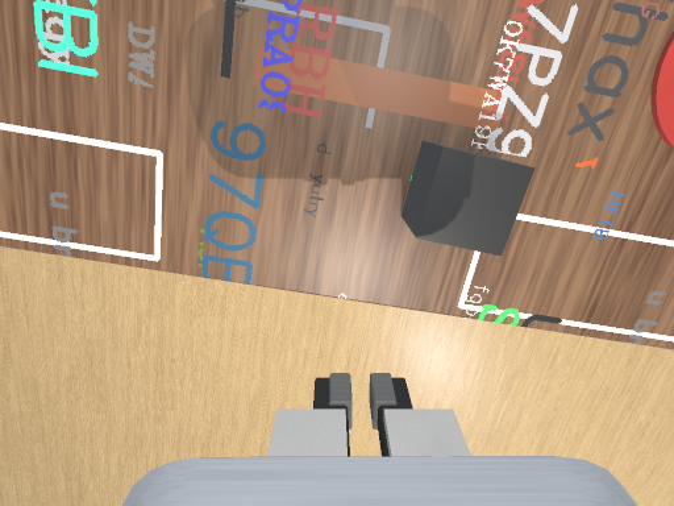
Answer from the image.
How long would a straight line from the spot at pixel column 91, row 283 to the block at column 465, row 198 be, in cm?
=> 113.7cm
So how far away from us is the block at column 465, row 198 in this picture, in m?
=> 0.196m
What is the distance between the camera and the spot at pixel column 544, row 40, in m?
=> 0.215m
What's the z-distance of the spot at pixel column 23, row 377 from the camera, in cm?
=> 115.9cm
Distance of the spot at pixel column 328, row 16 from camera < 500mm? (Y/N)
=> Y
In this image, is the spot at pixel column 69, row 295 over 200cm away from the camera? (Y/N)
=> N
